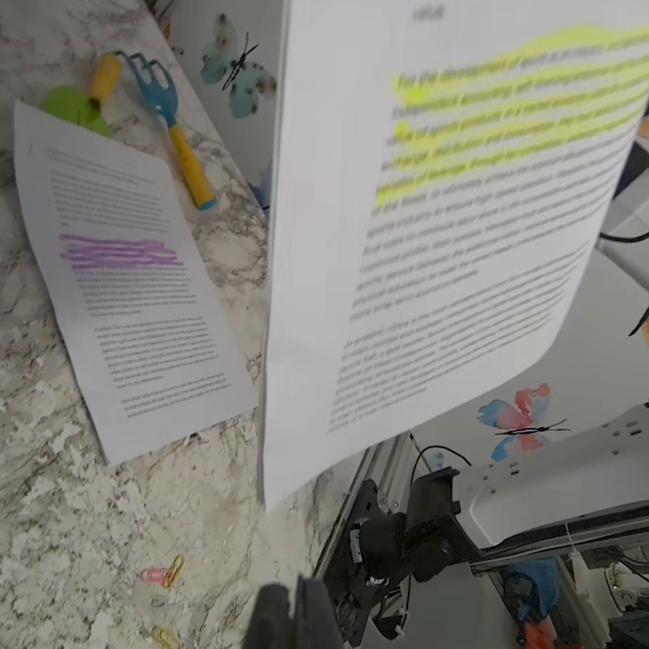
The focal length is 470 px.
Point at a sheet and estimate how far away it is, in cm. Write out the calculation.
Location: (156, 360)
Opposite edges: (68, 123), (184, 436)
Size in the image = √((184 - 68)² + (436 - 123)²) = 334 px
True size ≈ 30.0 cm
Distance from the camera = focal length · true size / size in the image = 470 · 30.0 / 334 = 42.2 cm
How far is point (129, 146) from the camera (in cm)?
54.7
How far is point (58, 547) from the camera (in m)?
0.317
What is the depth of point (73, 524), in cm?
33.1
